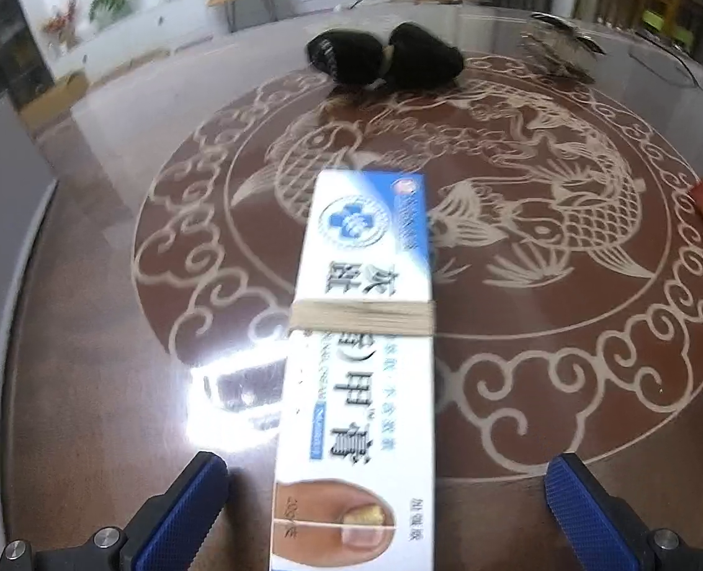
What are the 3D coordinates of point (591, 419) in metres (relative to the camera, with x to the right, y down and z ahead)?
(0.085, 0.045, 0.110)

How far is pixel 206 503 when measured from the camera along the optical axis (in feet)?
0.302

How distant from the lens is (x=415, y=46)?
0.754 ft

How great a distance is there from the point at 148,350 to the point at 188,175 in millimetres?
117

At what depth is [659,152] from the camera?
20.1cm

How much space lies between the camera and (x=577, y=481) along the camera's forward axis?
78mm

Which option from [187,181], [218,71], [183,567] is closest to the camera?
[183,567]

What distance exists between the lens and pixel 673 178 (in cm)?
18.4

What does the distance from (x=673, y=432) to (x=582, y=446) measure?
0.044m

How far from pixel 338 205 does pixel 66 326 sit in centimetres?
15.7

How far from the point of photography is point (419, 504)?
82mm

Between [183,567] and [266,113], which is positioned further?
[266,113]

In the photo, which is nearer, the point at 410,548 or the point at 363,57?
the point at 410,548

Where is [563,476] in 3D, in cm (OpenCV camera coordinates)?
(6.0, 5.3, 8.7)

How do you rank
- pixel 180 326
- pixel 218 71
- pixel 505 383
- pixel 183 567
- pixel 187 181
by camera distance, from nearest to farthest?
pixel 183 567 < pixel 505 383 < pixel 180 326 < pixel 187 181 < pixel 218 71

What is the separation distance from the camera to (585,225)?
163mm

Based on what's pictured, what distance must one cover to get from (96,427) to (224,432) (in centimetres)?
6.6

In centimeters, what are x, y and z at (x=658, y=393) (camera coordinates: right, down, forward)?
(12.0, 3.7, 11.1)

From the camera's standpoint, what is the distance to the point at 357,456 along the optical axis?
0.090 metres

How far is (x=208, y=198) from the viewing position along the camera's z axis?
0.652ft

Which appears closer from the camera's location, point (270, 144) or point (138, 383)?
point (138, 383)

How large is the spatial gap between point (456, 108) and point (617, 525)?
24.4cm

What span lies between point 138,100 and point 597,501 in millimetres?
459
